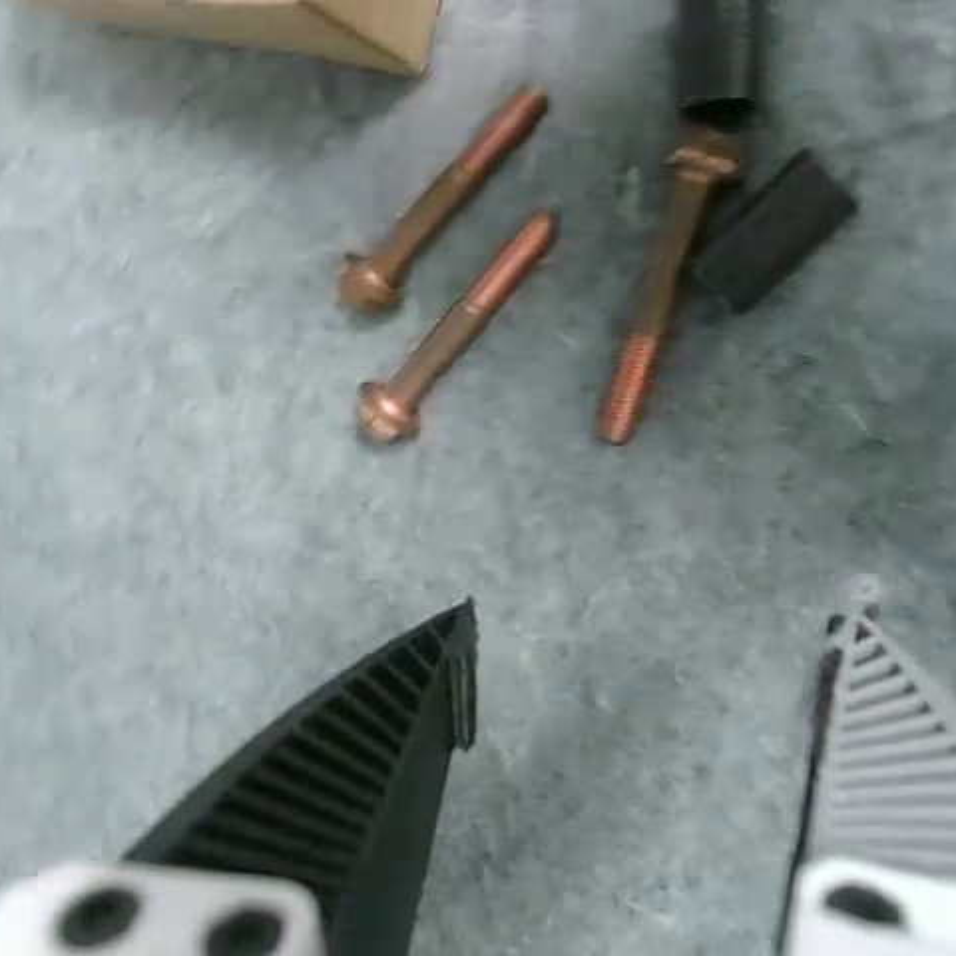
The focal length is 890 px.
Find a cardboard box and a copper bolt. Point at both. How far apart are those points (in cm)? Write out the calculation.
Cardboard box: pixel (381, 34), depth ~ 22.6 cm
Copper bolt: pixel (371, 277), depth ~ 24.6 cm
Offset across the image ~ 5.7 cm
Depth offset = 24.6 - 22.6 = 2.0 cm
Distance = sqrt(offset across the image**2 + depth offset**2) = sqrt(5.7**2 + 2.0**2) = 6.0 cm
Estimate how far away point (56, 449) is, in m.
0.33
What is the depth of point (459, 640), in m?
0.12
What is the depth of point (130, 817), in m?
0.33
